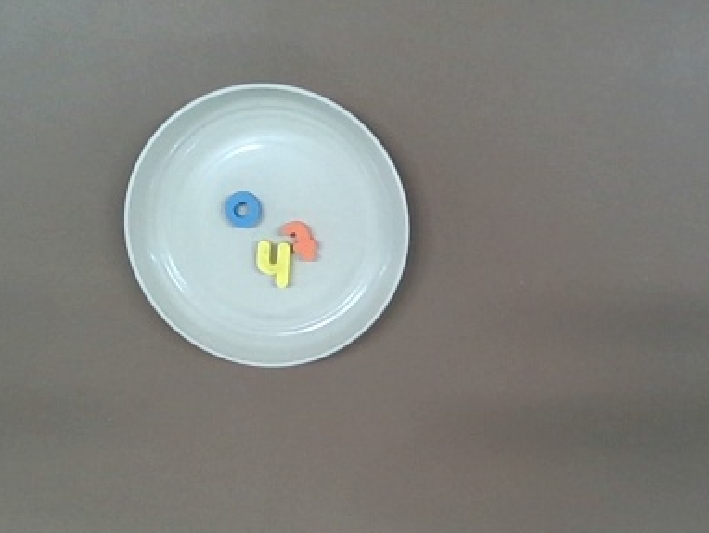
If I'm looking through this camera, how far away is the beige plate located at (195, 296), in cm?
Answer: About 53.7 cm
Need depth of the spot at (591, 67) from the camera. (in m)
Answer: About 0.503 m
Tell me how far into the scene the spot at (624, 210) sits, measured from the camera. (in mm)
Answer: About 521 mm
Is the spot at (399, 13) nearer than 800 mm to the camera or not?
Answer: Yep
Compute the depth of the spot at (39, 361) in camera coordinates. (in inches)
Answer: About 22.1 in
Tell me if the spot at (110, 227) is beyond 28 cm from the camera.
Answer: Yep
